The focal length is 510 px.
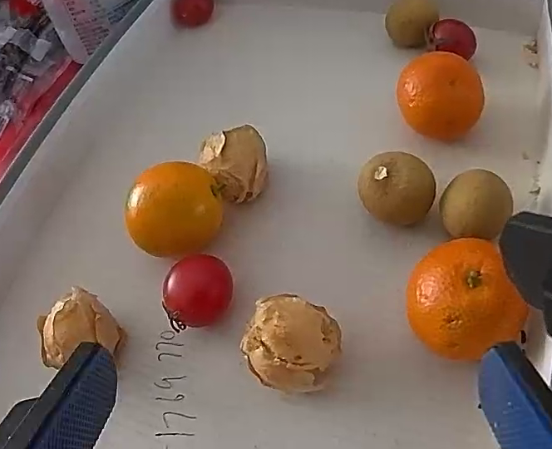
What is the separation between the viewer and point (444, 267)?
14.0 cm

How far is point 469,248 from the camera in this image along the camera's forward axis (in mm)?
142

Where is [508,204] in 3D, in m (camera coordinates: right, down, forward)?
(0.078, -0.006, 0.160)

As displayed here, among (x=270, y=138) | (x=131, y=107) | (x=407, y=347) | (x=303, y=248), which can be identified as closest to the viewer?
(x=407, y=347)

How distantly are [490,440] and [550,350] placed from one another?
3.6 centimetres

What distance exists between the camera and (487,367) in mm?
101

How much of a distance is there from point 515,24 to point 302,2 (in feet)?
0.383

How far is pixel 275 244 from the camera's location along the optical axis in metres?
0.188

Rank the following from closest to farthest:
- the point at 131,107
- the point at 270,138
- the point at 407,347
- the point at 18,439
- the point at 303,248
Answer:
the point at 18,439
the point at 407,347
the point at 303,248
the point at 270,138
the point at 131,107

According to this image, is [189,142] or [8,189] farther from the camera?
[189,142]

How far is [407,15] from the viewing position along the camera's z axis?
22.2 cm

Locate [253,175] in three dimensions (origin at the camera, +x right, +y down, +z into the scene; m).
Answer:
(-0.008, -0.018, 0.185)

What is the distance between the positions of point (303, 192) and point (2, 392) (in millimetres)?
144

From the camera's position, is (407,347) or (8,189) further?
(8,189)

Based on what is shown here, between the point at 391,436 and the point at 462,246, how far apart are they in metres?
0.061

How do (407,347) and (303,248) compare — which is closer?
(407,347)

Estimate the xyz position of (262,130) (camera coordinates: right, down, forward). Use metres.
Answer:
(-0.006, -0.041, 0.221)

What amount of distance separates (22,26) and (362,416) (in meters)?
0.296

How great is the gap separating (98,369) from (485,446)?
0.369 feet

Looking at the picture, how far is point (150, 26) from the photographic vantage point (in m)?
0.254

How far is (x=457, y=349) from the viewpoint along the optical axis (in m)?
0.135

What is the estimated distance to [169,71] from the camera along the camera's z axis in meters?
0.256

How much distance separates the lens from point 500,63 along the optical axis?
222 mm
